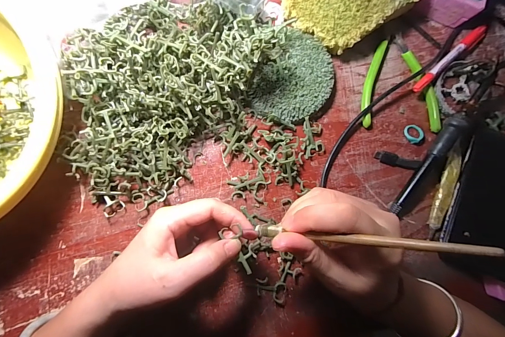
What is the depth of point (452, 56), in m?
0.323
